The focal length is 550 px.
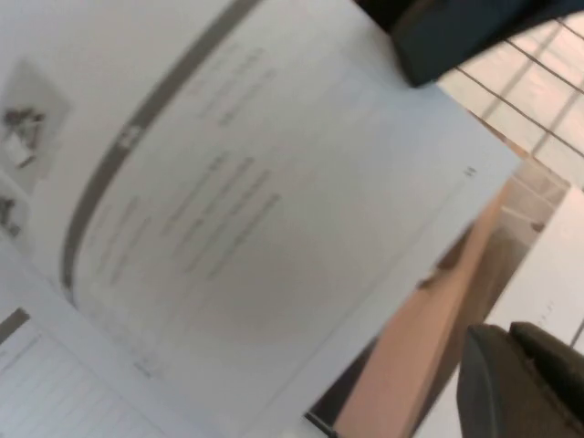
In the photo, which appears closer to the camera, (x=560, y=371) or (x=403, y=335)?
(x=560, y=371)

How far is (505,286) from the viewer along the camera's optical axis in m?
0.33

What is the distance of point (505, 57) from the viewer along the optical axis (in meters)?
0.41

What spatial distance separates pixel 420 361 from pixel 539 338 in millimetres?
206

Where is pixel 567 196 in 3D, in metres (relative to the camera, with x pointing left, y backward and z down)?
(-0.184, -0.366, -0.019)

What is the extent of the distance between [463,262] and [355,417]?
113 mm

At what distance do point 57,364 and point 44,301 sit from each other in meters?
0.04

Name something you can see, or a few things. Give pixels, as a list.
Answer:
- page (275, 210)

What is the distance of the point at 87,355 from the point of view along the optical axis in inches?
11.12

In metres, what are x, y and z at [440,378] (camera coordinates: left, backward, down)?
(-0.082, -0.298, 0.082)

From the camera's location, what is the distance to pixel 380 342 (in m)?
0.30

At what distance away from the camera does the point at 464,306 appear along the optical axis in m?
0.32

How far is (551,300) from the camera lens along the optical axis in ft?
1.10

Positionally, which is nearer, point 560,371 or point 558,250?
point 560,371

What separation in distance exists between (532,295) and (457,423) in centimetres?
9.3

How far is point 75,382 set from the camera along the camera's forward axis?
0.899 ft

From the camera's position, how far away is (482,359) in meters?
0.10

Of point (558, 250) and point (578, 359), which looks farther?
point (558, 250)
